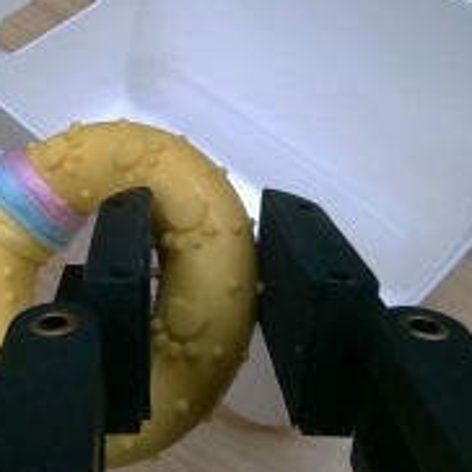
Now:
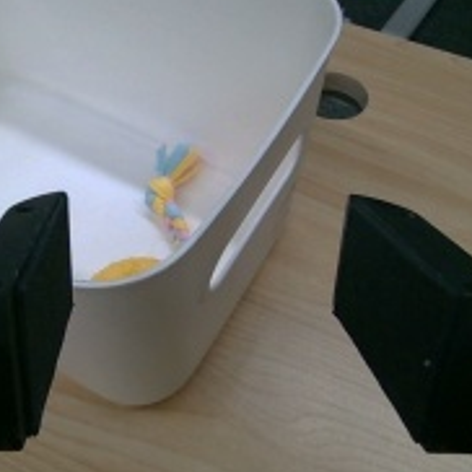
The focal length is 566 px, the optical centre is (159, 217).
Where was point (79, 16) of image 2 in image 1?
[256, 25]
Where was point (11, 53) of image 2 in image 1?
[172, 47]
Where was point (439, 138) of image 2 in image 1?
out of view
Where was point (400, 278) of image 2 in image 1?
on the gripper
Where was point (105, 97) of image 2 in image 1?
[258, 107]
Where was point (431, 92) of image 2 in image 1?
out of view
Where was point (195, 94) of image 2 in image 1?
[362, 125]
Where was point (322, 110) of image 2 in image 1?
out of view
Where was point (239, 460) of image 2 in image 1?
out of view
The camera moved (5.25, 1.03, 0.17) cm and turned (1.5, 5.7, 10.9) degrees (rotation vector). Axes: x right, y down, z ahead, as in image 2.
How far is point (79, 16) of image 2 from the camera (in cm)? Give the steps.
Match in image 1: (256, 25)
Lens distortion: small
Without the rotation = (256, 25) rotated by (-1.5, -5.7, -10.9) degrees = (163, 34)
Disparity in x = 163 - 79 = 84 px
Pixels from centre = 163 - 159 = 4 px
Depth = (focal length * move right - pixels from centre * move ahead) / disparity = (566 * 5.25 - 4 * 0.17) / 84 = (2971.5 - 0.68) / 84 = 2970.82 / 84 = 35.4 cm
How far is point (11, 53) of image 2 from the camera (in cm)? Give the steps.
Match in image 1: (172, 47)
Lens distortion: small
Without the rotation = (172, 47) rotated by (-1.5, -5.7, -10.9) degrees = (85, 68)
Disparity in x = 85 - 11 = 74 px
Pixels from centre = 85 - 159 = -74 px
Depth = (focal length * move right - pixels from centre * move ahead) / disparity = (566 * 5.25 - (-74) * 0.17) / 74 = (2971.5 - (-12.58)) / 74 = 2984.08 / 74 = 40.3 cm
